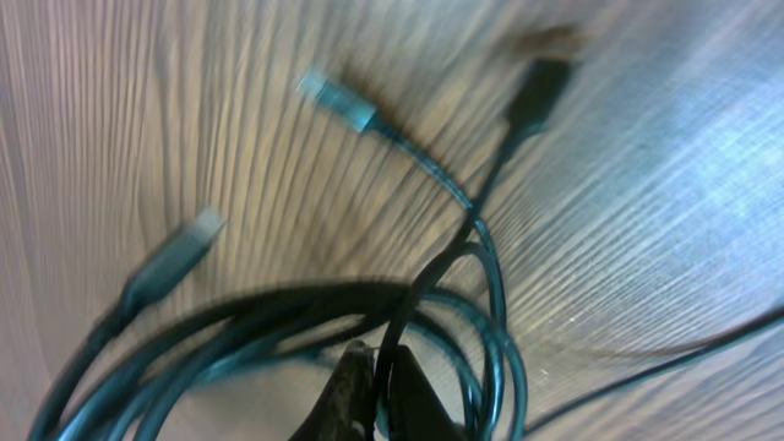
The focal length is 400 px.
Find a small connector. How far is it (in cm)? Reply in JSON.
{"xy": [333, 96], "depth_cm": 17.0}
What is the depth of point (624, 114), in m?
0.144
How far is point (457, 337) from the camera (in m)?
0.216
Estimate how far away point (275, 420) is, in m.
0.320
